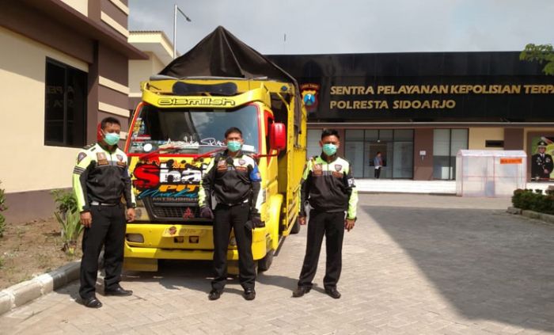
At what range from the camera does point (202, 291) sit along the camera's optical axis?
573 centimetres

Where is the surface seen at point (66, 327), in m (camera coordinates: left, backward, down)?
(2.01, -4.50, 1.52)

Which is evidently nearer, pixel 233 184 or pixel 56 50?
pixel 233 184

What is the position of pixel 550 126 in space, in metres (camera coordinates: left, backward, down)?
(-16.47, -28.53, -2.48)

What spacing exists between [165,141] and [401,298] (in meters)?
3.60

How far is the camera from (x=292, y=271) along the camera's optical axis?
689 centimetres

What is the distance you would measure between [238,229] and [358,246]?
4123mm

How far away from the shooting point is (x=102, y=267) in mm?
6770

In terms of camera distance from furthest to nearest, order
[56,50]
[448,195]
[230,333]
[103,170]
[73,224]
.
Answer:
[448,195]
[56,50]
[73,224]
[103,170]
[230,333]

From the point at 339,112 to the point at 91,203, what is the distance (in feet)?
84.7

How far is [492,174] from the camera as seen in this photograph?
2155 cm

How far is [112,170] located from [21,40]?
20.0 ft

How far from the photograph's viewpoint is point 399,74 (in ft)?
95.6

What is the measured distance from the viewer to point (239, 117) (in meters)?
6.40

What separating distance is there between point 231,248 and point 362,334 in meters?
2.06

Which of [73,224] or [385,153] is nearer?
[73,224]

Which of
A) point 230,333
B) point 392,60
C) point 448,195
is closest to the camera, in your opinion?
point 230,333

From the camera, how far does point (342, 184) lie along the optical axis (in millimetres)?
5523

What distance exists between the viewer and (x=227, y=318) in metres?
4.76

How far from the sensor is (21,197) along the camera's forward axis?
9.46 m

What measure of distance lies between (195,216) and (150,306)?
1188 millimetres

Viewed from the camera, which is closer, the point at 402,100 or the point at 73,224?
the point at 73,224

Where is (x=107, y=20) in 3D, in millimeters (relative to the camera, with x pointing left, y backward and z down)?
(4527, -12633, -3905)
